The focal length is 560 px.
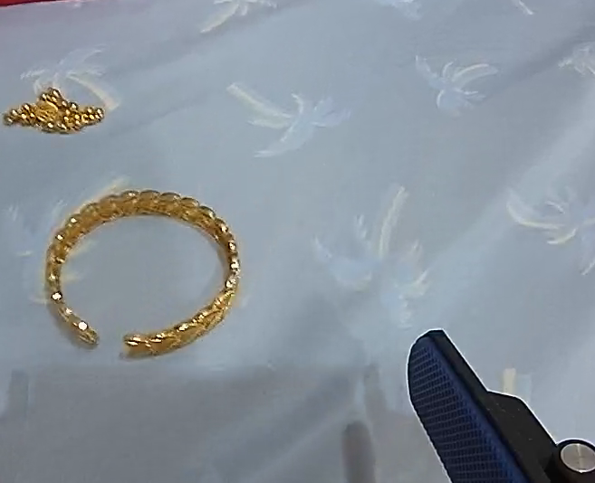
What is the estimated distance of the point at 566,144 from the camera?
0.226 metres

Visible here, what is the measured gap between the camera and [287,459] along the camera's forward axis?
5.47 inches

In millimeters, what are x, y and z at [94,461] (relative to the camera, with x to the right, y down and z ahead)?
(-51, 59, 132)

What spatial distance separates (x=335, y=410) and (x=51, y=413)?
0.254ft

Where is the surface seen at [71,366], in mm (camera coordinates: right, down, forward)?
(-63, 37, 146)

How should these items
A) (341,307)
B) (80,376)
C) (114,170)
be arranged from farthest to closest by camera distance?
(114,170) → (341,307) → (80,376)

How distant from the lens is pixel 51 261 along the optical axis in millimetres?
164

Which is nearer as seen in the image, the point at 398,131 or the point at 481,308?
the point at 481,308

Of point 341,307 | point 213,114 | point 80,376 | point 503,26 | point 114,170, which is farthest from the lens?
point 503,26

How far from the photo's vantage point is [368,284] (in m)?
0.174

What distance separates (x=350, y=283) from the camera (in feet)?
0.569

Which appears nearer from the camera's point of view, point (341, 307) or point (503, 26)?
point (341, 307)

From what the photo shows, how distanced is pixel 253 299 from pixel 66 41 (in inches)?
6.51

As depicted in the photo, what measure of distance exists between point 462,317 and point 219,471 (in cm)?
8.6

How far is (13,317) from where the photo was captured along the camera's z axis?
15.3 cm

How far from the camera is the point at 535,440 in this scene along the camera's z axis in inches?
3.26

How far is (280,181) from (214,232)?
3.3 cm

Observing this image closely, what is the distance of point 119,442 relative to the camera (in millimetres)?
136

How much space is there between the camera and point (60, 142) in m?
0.198

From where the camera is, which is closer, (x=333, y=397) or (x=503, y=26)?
(x=333, y=397)

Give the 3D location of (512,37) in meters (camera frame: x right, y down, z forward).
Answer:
(0.122, -0.108, 0.280)

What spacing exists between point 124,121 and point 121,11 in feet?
0.294

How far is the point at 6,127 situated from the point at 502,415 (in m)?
0.203
